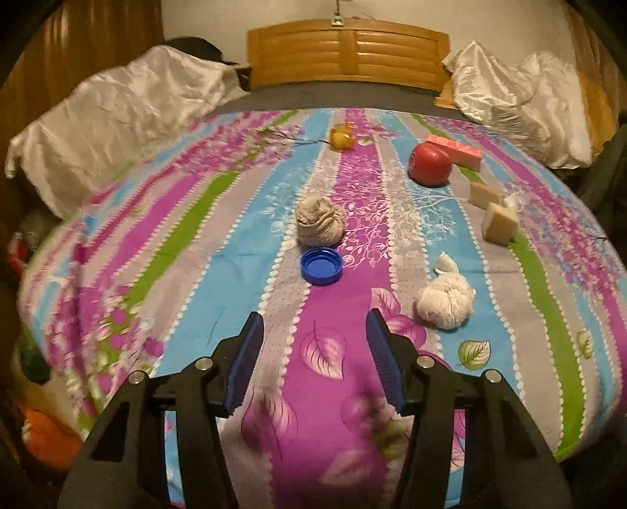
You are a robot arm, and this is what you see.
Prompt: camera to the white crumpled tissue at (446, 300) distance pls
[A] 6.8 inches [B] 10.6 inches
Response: [A] 6.8 inches

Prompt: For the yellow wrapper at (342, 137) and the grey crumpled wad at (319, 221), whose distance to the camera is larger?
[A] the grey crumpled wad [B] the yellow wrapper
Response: [B] the yellow wrapper

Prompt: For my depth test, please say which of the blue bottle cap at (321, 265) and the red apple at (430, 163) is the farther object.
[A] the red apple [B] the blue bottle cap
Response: [A] the red apple

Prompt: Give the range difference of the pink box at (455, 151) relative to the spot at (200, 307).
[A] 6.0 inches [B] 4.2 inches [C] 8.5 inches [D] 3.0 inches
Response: [C] 8.5 inches

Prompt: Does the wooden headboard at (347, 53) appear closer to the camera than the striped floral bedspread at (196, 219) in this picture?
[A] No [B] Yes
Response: [A] No

